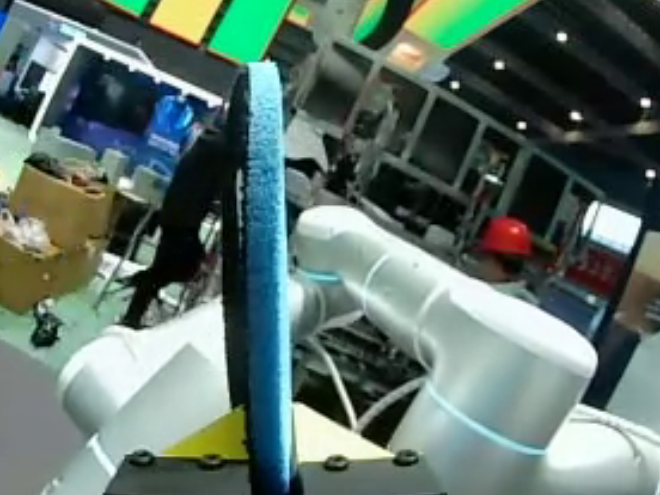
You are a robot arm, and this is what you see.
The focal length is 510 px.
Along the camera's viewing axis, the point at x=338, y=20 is 6.543 m out.
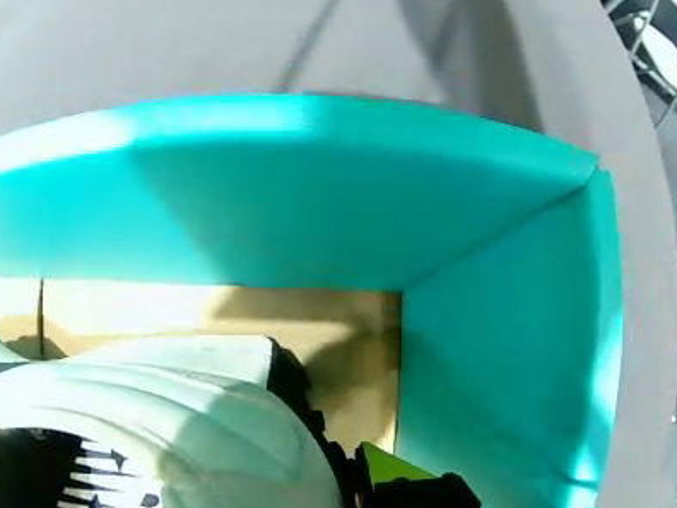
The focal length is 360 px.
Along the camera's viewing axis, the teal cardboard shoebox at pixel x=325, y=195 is 0.073 m out.
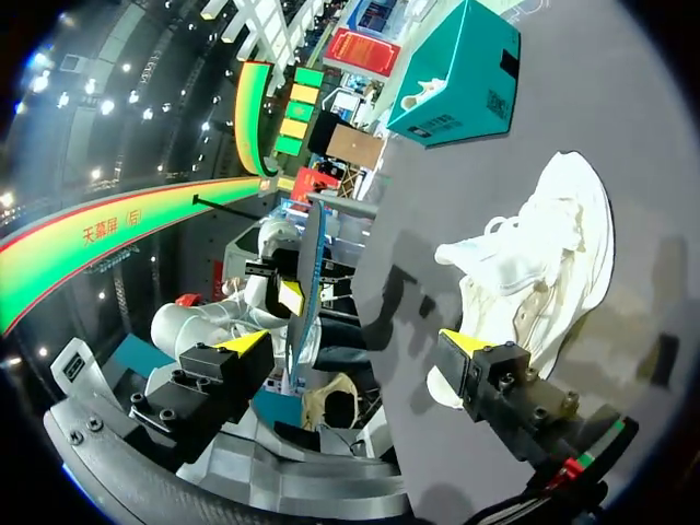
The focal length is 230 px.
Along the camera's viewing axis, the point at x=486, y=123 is 0.312 m out.
